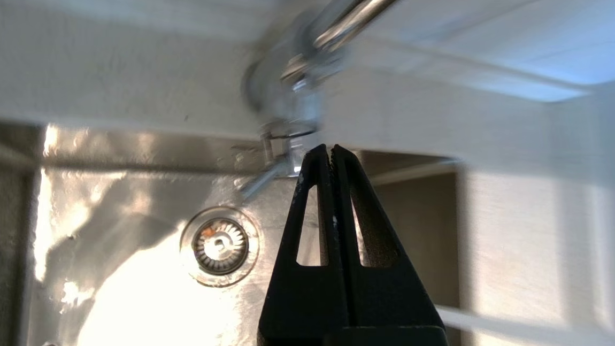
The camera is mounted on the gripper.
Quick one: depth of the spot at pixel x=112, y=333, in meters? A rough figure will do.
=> about 0.47 meters
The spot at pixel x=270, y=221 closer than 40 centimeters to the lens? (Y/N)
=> N
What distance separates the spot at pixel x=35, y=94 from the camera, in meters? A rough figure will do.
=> about 0.29 meters
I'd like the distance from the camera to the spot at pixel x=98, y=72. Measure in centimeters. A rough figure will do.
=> about 31 centimeters
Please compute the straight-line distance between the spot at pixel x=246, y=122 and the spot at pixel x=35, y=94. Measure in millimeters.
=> about 184 millimeters
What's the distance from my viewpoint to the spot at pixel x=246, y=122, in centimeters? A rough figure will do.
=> about 36 centimeters
